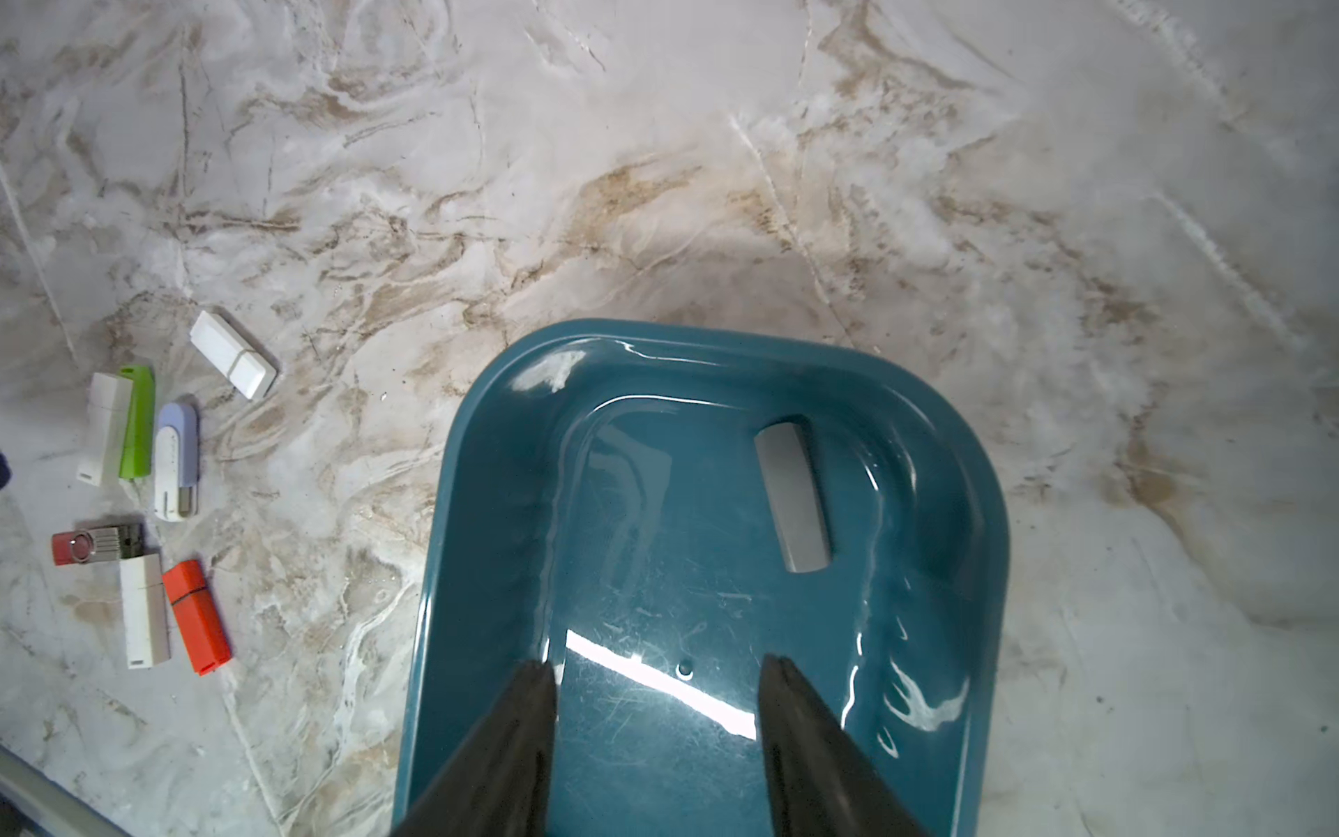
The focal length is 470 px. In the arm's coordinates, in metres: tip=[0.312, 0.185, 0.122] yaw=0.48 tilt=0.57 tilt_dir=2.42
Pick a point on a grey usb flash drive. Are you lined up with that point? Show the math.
Grey usb flash drive: pixel (792, 496)
Spot straight below the gripper: (718, 566)
Gap right in the image ≈ 0.029 m
Gap up in the image ≈ 0.028 m
Image right, in the arm's axes = (cos(yaw), sin(yaw)) = (cos(0.48), sin(0.48)) = (0.887, 0.462)
Image up, in the arm's axes = (-sin(yaw), cos(yaw)) = (-0.462, 0.887)
Move = gap right × image right + gap up × image up = 0.029 × (0.887, 0.462) + 0.028 × (-0.462, 0.887) = (0.013, 0.038) m
New position = tip + move = (0.312, 0.185) + (0.013, 0.038) = (0.325, 0.223) m
Distance to move = √(0.013² + 0.038²) = 0.040 m
Lined up (within 0.02 m)? 0.040 ≥ 0.02, so no
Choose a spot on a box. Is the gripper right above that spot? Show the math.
Box: pixel (653, 544)
Spot straight below the gripper: (718, 566)
Gap right in the image ≈ -0.028 m
Gap up in the image ≈ 0.008 m
Image right, in the arm's axes = (cos(yaw), sin(yaw)) = (cos(0.48), sin(0.48)) = (0.887, 0.462)
Image up, in the arm's axes = (-sin(yaw), cos(yaw)) = (-0.462, 0.887)
Move = gap right × image right + gap up × image up = -0.028 × (0.887, 0.462) + 0.008 × (-0.462, 0.887) = (-0.029, -0.006) m
New position = tip + move = (0.312, 0.185) + (-0.029, -0.006) = (0.283, 0.179) m
Distance to move = √((-0.029)² + (-0.006)²) = 0.030 m
Lined up (within 0.02 m)? 0.030 ≥ 0.02, so no
